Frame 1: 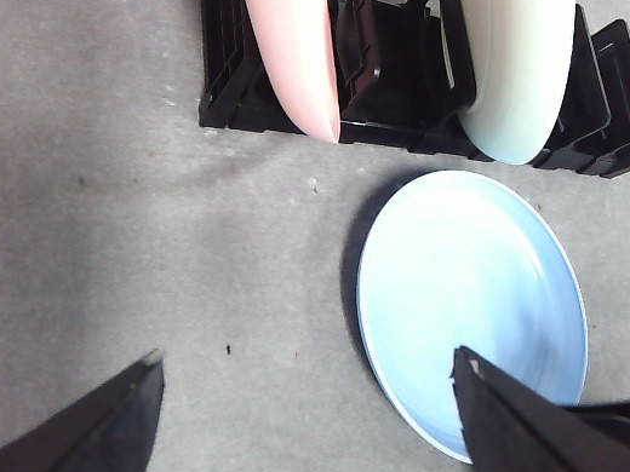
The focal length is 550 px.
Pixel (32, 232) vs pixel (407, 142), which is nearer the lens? pixel (32, 232)
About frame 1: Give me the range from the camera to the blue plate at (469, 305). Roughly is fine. 40 centimetres
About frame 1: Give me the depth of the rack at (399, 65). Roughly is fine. 41 centimetres
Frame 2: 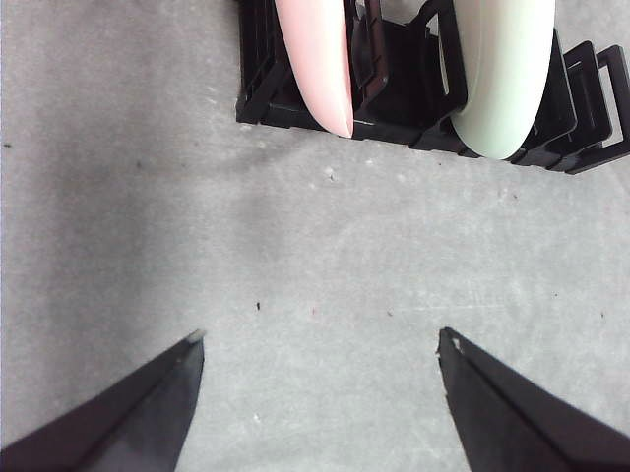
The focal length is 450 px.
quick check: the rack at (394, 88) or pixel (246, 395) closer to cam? pixel (246, 395)
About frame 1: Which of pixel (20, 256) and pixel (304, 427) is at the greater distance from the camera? pixel (304, 427)
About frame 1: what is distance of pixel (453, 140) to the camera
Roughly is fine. 40 centimetres
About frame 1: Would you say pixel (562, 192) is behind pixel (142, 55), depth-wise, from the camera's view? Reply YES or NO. YES
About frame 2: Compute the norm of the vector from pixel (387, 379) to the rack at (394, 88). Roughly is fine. 25 centimetres
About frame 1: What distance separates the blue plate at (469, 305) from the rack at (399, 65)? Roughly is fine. 19 centimetres
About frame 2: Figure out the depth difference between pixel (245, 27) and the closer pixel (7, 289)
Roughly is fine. 10 centimetres
